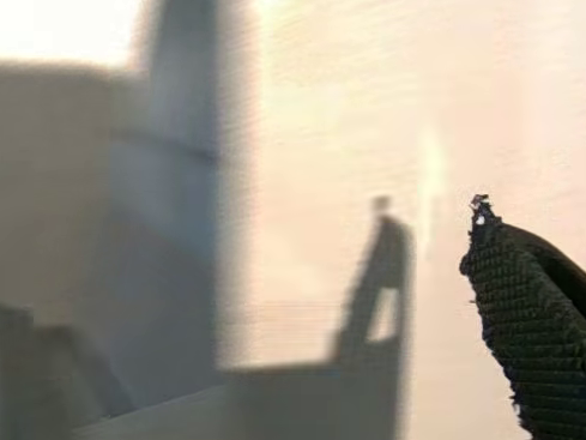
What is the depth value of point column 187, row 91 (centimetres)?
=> 14.4 cm.
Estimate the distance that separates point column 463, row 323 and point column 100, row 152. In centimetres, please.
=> 8.7 cm.
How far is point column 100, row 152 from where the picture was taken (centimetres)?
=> 14.3 cm.
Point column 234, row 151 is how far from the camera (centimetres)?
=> 15.0 cm.
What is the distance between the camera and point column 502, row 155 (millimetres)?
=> 173 mm.
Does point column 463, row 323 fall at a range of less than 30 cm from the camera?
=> Yep.
